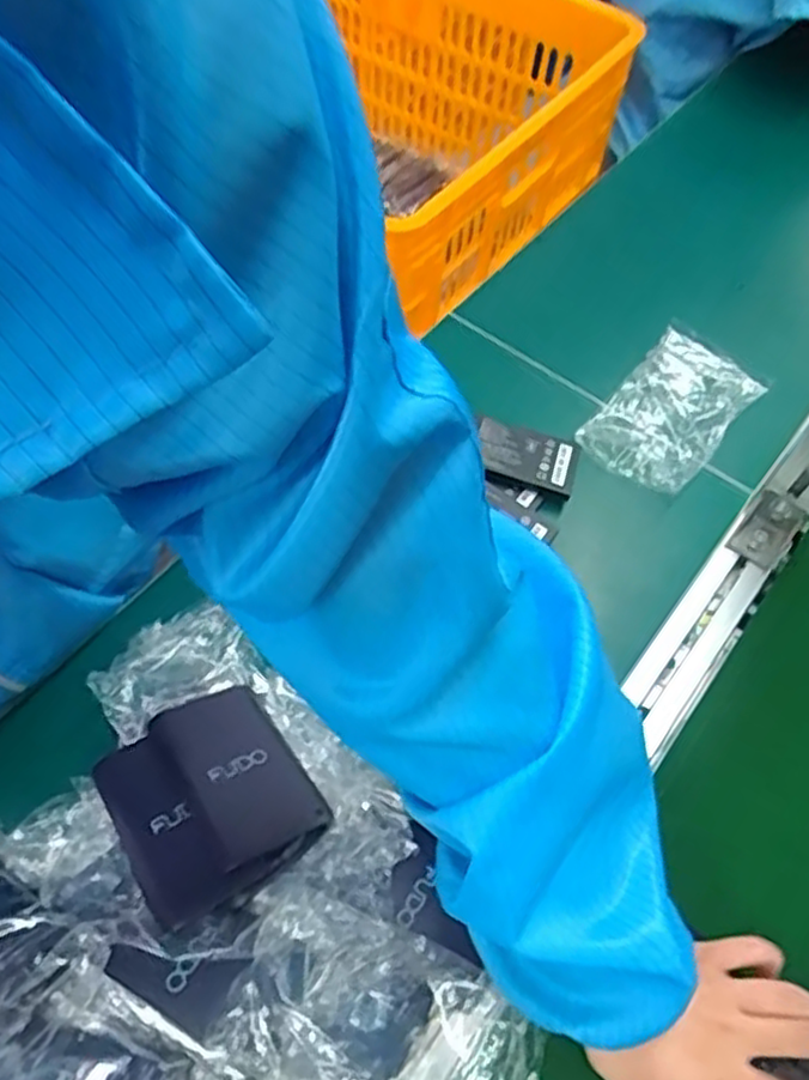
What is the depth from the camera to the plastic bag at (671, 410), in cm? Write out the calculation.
Edges: (720, 354), (614, 475)
Physical size across the line of sight ~ 13.4 cm
Apparent size = sqrt((720 - 614)**2 + (475 - 354)**2) = 161 px
Focal length ~ 820 px
Distance from the camera = focal length * physical size / apparent size = 820 * 13.4 / 161 = 68.2 cm
